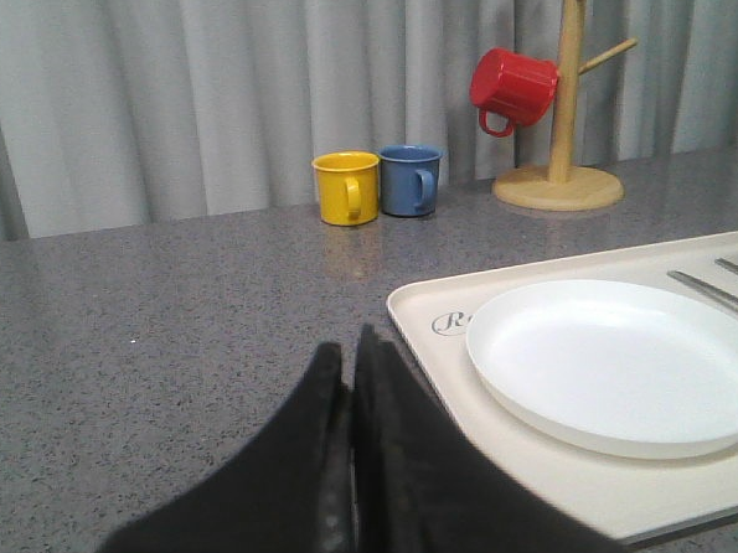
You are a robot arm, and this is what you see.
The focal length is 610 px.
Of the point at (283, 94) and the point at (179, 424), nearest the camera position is the point at (179, 424).
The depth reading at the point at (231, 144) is 0.72 metres.
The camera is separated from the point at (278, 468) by 0.07 metres.
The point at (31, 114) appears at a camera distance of 0.64 metres.
